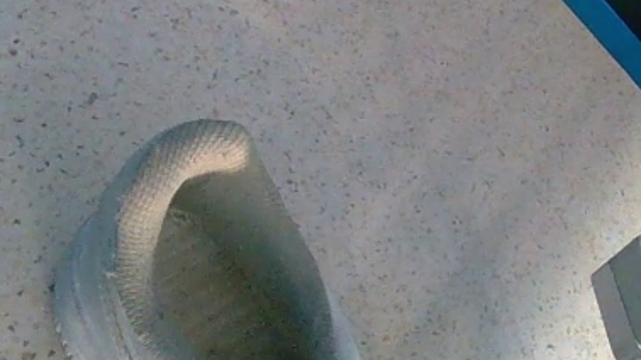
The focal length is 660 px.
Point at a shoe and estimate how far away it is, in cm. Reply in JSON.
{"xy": [200, 328], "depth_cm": 26.4}
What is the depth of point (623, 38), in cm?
64.3
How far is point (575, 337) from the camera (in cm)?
41.4
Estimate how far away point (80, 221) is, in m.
0.28
